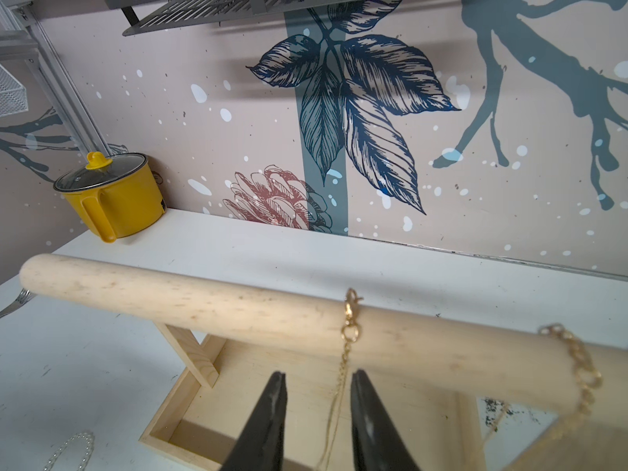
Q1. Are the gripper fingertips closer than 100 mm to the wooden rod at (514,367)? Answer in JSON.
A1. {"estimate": true}

